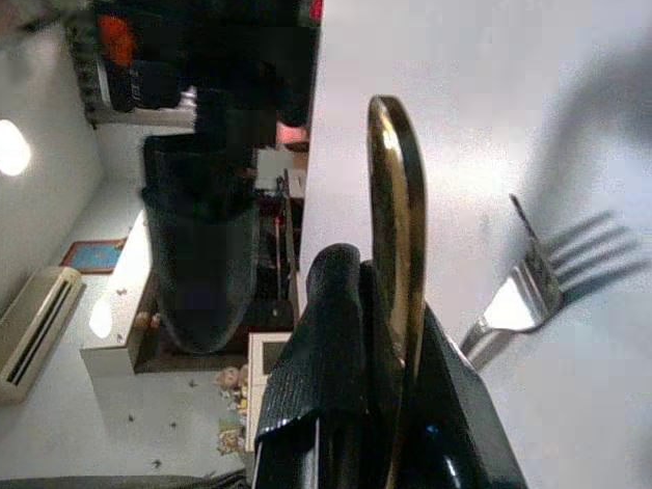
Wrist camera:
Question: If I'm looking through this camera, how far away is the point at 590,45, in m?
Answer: It's roughly 0.123 m from the lens.

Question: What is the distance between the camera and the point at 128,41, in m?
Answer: I'd estimate 0.116 m.

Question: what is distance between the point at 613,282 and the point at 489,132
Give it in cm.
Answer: Approximately 8.4 cm.

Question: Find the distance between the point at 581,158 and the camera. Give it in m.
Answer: Roughly 0.127 m from the viewpoint.

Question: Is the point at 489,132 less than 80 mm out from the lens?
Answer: no

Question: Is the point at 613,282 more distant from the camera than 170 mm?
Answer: no

